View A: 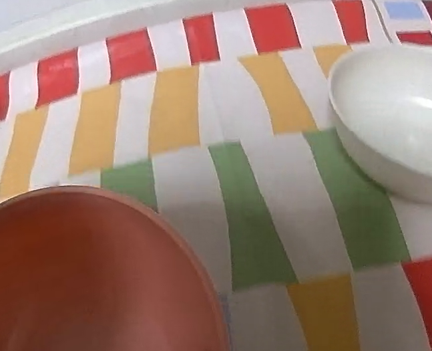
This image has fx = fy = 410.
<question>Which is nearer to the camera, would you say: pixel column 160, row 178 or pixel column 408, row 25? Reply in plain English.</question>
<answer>Pretty sure it's pixel column 160, row 178.</answer>
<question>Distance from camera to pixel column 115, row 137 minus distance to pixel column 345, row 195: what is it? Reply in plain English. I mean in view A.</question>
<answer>5.9 centimetres more distance.</answer>
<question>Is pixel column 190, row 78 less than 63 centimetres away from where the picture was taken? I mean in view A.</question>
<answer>Yes.</answer>
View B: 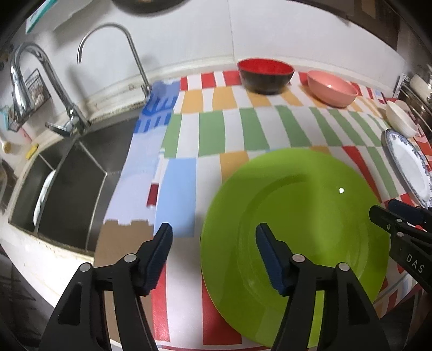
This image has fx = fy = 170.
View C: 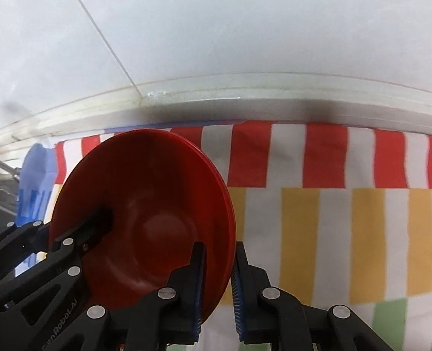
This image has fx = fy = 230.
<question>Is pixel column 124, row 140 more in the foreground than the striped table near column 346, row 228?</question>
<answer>Yes.</answer>
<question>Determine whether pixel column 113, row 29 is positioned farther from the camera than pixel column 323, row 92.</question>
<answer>No.</answer>
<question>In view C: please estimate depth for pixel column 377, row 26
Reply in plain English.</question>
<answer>About 11.2 centimetres from the camera.</answer>
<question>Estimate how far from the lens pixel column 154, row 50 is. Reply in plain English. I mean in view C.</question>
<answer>It's 17.0 centimetres away.</answer>
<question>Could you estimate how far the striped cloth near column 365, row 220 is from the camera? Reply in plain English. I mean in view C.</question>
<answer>Depth: 16.7 centimetres.</answer>
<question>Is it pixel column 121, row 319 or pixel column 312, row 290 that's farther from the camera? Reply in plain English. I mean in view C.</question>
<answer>Looks like pixel column 312, row 290.</answer>
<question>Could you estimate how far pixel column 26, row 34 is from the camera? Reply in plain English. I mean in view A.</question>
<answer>Somewhere near 36.3 centimetres.</answer>
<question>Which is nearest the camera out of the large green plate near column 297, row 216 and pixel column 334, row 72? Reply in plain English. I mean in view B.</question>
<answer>It's the large green plate near column 297, row 216.</answer>
